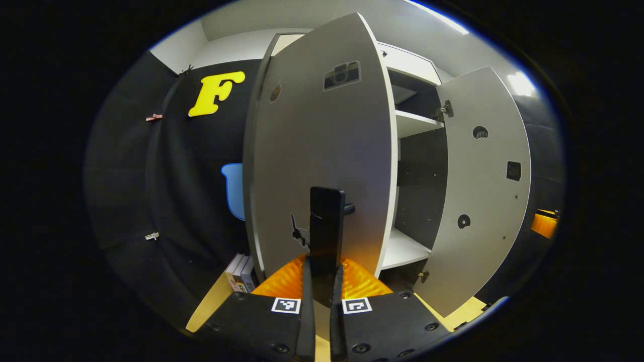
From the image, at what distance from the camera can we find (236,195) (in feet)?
2.109

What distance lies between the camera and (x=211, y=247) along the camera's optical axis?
0.633m

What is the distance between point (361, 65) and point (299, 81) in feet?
0.321

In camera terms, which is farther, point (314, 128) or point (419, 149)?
point (419, 149)

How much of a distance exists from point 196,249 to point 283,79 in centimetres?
94.0

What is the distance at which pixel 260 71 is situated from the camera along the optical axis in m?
0.243

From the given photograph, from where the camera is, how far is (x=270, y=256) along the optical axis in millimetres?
250

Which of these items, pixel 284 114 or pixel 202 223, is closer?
pixel 284 114

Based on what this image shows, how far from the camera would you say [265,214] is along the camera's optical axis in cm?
24.8

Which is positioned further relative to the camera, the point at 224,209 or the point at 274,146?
the point at 224,209

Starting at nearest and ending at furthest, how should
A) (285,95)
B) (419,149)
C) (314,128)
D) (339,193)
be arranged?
(339,193)
(314,128)
(285,95)
(419,149)

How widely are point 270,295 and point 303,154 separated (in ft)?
0.497

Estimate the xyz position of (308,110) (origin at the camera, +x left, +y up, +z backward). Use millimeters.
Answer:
(13, 93, -163)

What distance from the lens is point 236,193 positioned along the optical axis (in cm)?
64.2

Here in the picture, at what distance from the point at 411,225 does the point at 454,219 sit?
23.0 cm

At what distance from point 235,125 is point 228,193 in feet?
1.149

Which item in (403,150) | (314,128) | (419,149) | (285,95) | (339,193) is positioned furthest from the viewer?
(403,150)

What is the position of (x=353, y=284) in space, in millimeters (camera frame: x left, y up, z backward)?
(-22, -75, -84)

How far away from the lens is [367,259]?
0.118 metres

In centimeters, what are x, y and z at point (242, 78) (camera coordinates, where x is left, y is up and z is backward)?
(40.9, 63.2, -60.5)

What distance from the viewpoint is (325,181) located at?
0.150 metres

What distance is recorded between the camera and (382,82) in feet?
0.314

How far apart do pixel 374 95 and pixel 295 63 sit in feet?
0.552
